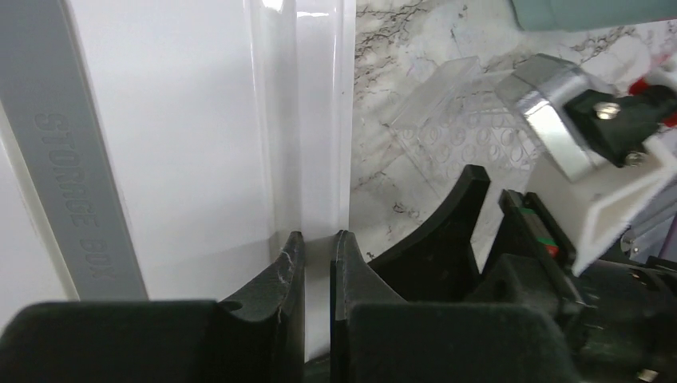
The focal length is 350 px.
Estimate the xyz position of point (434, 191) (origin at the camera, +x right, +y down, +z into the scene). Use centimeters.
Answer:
(8.3, -0.3, 31.0)

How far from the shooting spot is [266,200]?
0.531 feet

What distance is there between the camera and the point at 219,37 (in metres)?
0.13

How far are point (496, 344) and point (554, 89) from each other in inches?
4.53

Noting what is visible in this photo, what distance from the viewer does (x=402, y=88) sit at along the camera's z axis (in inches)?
10.79

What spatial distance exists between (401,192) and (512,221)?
14.9 cm

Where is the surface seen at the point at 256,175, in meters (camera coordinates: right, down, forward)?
(-0.038, -0.009, 0.155)

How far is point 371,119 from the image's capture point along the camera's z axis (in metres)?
0.27

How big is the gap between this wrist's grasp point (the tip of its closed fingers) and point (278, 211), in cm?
3.0

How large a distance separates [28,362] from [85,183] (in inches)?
5.41

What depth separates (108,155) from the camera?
13.8 cm

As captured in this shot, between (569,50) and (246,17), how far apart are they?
0.34 metres

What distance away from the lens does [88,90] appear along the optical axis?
5.12 inches

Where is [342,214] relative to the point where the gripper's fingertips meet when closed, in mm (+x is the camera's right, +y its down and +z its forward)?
(7, -11, 4)

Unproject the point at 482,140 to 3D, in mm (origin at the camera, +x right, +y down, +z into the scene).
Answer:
(130, -52, 319)

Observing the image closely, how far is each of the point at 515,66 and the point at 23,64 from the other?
1.124 feet

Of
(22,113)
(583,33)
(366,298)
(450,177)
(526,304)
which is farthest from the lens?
(583,33)

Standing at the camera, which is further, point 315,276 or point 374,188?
point 374,188

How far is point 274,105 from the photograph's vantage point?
0.469ft

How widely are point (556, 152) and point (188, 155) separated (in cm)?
14.2

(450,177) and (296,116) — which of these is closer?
(296,116)

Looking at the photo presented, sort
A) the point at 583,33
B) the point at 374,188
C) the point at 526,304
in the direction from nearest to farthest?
1. the point at 526,304
2. the point at 374,188
3. the point at 583,33

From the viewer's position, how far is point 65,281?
0.16 meters

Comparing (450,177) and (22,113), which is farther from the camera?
(450,177)

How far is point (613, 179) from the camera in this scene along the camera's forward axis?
12.0 centimetres

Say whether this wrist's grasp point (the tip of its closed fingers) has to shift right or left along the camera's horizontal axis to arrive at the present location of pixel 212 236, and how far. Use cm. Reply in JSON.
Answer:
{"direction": "left", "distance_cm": 5.3}

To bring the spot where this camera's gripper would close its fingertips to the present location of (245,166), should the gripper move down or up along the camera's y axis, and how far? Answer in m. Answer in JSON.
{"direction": "up", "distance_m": 0.032}
